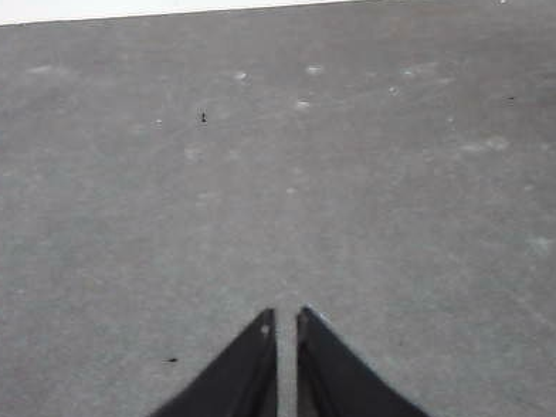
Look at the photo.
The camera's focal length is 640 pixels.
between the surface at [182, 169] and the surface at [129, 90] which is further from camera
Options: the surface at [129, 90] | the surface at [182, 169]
the surface at [129, 90]
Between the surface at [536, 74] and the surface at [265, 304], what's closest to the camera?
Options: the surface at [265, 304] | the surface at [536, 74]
the surface at [265, 304]
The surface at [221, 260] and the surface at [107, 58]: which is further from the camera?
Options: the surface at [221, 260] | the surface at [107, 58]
the surface at [107, 58]
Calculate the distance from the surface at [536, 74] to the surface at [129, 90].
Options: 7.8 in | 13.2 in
13.2 in
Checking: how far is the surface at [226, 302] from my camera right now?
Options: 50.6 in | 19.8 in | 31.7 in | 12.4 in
12.4 in
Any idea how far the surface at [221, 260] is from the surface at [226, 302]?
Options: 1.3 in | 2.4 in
1.3 in
